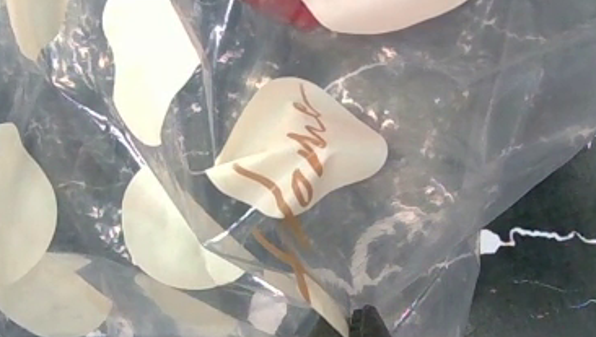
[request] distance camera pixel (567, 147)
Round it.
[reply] That's 18cm.
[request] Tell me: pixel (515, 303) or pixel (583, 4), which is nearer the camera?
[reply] Pixel (583, 4) is closer.
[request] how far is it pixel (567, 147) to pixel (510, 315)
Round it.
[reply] Approximately 5cm.
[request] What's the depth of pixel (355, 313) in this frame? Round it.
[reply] 14cm or so.
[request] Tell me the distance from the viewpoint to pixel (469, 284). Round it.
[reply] 19cm from the camera.
